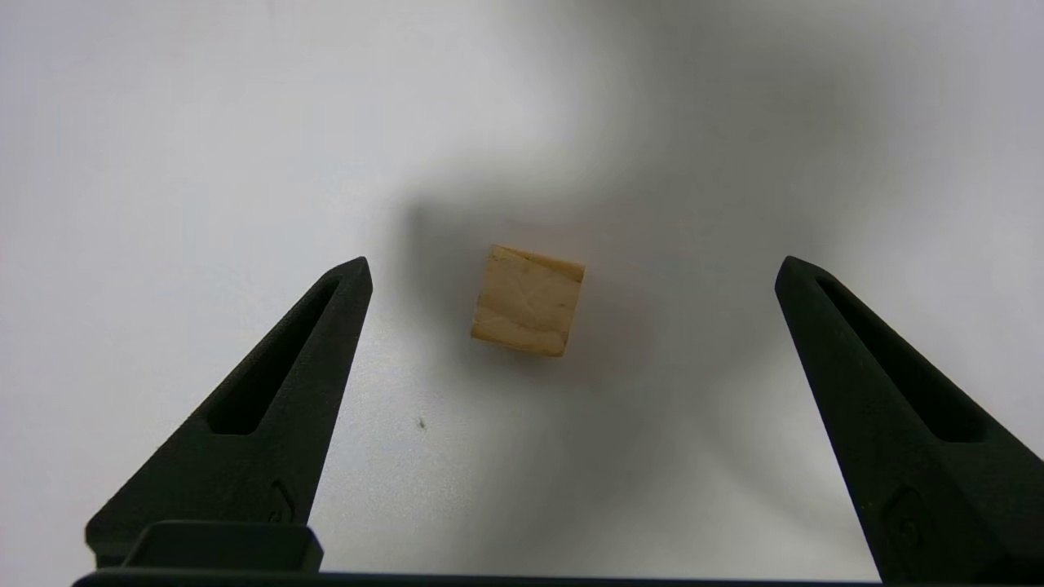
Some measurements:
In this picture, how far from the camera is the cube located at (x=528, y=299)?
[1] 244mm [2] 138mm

[2]

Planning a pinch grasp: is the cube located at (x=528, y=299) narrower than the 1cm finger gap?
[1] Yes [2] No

[2]

